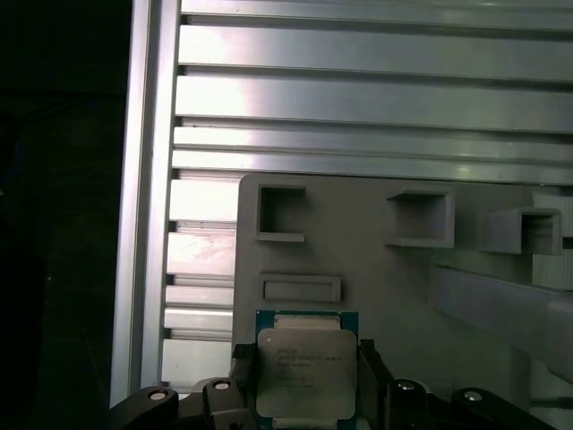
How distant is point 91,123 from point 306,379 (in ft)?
3.950

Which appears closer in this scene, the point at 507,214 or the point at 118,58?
the point at 507,214

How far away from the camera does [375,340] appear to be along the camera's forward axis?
257 mm

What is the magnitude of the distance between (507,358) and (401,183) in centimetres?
15.0

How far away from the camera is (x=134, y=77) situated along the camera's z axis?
0.270 m

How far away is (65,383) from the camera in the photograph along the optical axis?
1087 mm

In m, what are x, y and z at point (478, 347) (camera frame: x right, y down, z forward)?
(0.142, 0.094, 0.257)

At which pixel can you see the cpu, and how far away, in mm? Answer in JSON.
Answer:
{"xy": [303, 364], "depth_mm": 149}

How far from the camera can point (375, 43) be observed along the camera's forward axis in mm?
272

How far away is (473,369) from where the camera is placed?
25.7 centimetres

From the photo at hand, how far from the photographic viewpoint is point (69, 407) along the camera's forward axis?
1083mm

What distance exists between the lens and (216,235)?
10.54 inches

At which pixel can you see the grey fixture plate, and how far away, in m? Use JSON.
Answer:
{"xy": [377, 268], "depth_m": 0.259}

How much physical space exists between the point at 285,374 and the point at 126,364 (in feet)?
0.554

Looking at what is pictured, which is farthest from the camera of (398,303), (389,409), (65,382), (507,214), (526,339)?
(65,382)

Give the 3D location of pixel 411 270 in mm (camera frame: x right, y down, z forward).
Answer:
(92, 38, 259)

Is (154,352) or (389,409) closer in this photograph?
(389,409)

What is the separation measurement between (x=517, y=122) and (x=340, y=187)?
0.480 feet

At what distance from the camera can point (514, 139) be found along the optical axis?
27.0 cm
